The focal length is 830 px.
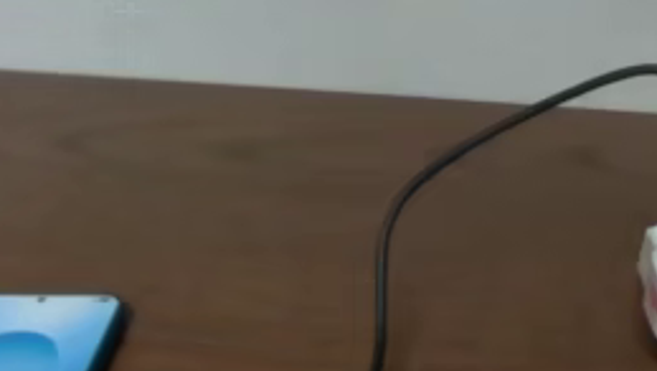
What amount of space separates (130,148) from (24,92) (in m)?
0.125

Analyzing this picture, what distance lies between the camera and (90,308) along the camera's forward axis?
0.386 metres

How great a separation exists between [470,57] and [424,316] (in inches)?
10.24

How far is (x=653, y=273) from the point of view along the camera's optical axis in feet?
1.095

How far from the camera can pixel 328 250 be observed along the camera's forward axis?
17.37 inches

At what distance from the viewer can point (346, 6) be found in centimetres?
58.7

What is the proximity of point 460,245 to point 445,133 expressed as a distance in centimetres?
13.5

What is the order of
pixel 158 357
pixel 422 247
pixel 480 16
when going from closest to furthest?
1. pixel 158 357
2. pixel 422 247
3. pixel 480 16

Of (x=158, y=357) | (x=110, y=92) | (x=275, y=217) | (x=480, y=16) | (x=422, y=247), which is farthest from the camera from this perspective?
(x=110, y=92)

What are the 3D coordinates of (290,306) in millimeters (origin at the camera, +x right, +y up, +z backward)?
(-17, -58, -400)

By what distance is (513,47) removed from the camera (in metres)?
0.583

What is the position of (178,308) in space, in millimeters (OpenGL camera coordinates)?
(-68, -58, -400)

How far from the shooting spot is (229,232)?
0.458 metres

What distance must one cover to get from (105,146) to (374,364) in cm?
26.6

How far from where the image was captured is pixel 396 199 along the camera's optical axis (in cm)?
47.8

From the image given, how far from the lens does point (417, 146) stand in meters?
0.545

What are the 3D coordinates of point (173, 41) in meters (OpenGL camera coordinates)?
(-0.107, 0.102, -0.618)

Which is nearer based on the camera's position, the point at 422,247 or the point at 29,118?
the point at 422,247

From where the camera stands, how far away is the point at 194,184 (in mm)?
503

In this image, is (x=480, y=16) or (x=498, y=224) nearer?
(x=498, y=224)

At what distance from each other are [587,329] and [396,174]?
175mm

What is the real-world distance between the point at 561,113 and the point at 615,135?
4.6 cm

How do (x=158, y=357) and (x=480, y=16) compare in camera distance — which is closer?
(x=158, y=357)
